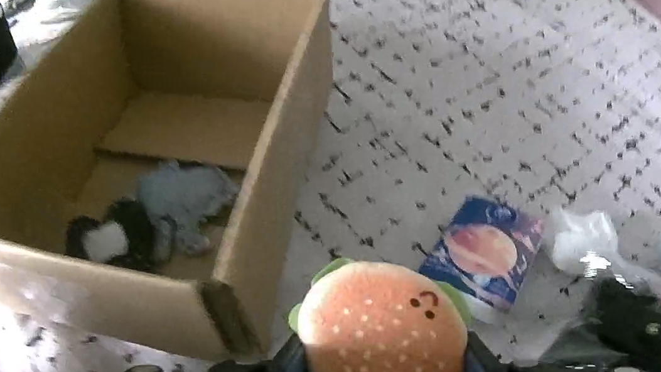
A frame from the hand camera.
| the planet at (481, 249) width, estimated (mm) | 38 |
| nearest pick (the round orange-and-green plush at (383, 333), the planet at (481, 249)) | round orange-and-green plush |
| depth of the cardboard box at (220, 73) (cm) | 29.0 |
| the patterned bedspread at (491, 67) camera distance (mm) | 369 |
